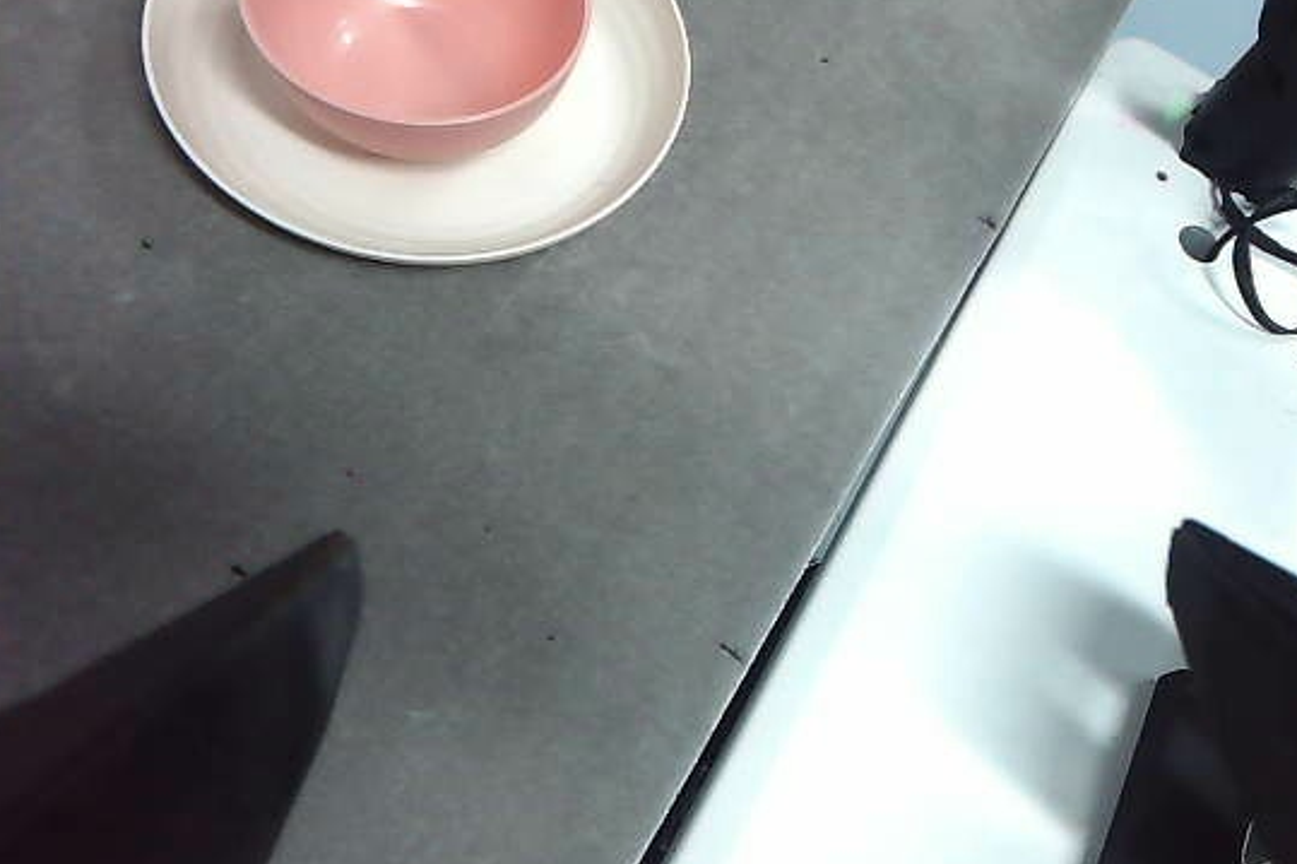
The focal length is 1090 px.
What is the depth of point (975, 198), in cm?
48.2
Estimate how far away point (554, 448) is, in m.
0.384
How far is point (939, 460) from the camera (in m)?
0.419
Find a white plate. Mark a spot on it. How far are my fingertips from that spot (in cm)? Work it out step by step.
Where the fingertips would meet: at (777, 557), depth ≈ 12.3 cm
White plate: at (501, 203), depth ≈ 41.7 cm
Ahead = object depth - fingertip depth = 41.7 - 12.3 = 29.4 cm
Right of the fingertips ≈ -10.3 cm
Down from the fingertips ≈ -6.5 cm
Distance = √(ahead² + right² + down²) = √(29.4² + (-10.3)² + (-6.5)²) = 31.8 cm
